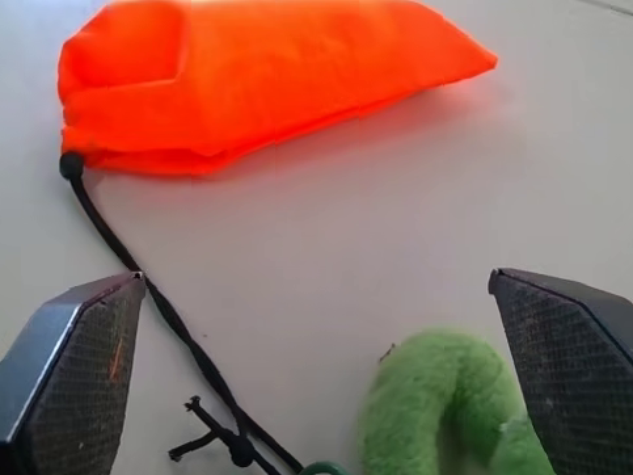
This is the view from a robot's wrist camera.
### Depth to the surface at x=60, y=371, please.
About 0.063 m.

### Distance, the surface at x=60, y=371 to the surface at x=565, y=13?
About 0.331 m.

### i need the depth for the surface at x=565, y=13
About 0.309 m.

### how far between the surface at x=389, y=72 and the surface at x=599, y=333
About 0.180 m.

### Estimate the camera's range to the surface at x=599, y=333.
About 0.073 m.

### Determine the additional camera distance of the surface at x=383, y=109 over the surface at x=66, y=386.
About 0.184 m.

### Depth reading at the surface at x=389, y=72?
About 0.232 m.

